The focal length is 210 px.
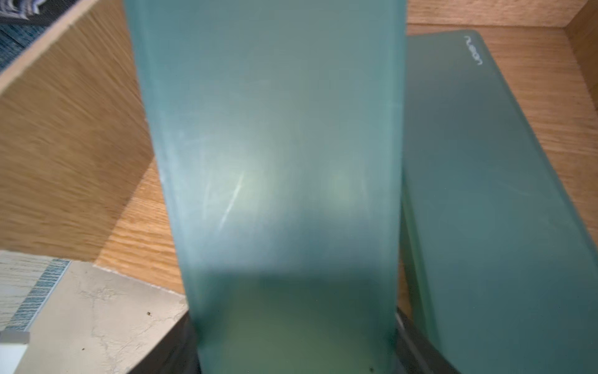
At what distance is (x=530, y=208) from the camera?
96 mm

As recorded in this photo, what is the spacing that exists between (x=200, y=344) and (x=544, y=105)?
0.240 m

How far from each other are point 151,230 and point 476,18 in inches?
11.97

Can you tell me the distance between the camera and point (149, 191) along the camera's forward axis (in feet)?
0.503

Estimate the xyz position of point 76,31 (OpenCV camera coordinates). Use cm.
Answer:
(-11.6, -7.6, 11.1)

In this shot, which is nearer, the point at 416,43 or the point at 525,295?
the point at 525,295

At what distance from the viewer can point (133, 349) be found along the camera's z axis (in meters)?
0.406

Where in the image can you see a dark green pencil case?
(274, 162)

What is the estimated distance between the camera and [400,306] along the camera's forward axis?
0.106 m

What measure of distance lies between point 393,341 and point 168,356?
7.3cm

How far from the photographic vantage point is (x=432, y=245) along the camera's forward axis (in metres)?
0.095

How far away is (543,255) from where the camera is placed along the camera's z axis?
0.088 metres

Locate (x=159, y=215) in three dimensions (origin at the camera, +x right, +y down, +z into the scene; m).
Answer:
(-0.094, 0.019, 0.145)

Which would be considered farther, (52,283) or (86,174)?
(52,283)

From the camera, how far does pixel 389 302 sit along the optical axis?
0.208 feet

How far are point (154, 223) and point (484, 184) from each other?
0.195 meters

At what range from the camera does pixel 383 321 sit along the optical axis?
0.064 m

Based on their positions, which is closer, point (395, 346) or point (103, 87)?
point (395, 346)
